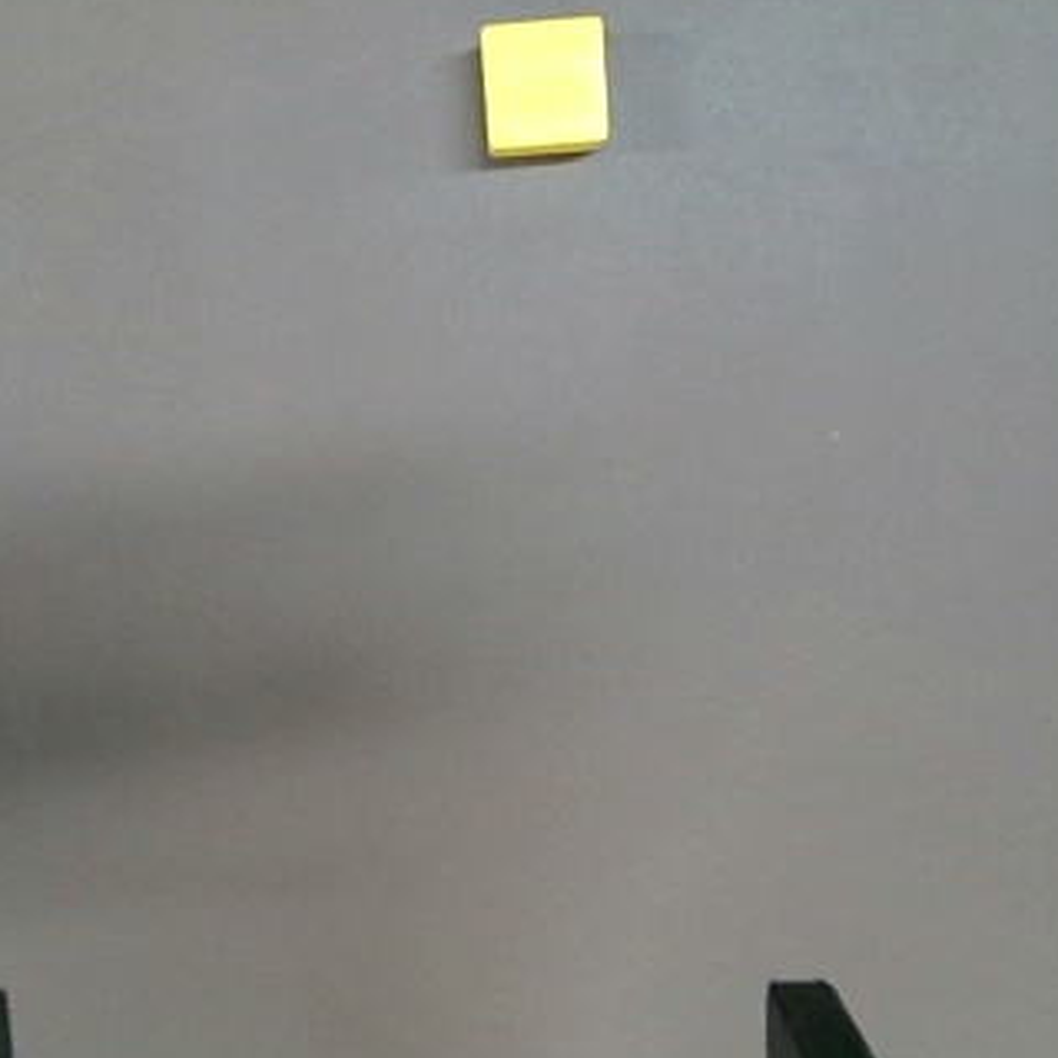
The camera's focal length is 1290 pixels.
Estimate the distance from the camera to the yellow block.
51.2 centimetres.

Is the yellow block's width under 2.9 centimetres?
No.

